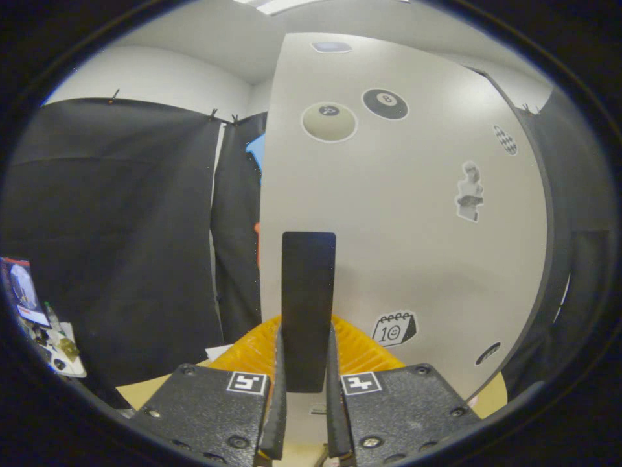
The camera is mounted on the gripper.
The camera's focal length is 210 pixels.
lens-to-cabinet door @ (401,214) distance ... 7.2 inches.
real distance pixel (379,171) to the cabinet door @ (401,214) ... 2.0 inches.
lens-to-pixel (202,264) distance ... 37.6 inches.
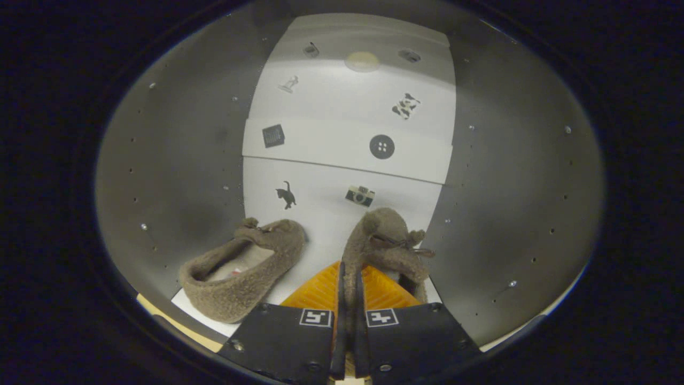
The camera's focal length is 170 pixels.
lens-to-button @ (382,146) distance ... 9.3 inches.
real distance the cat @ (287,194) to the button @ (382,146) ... 6.8 inches.
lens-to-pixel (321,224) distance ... 11.0 inches.
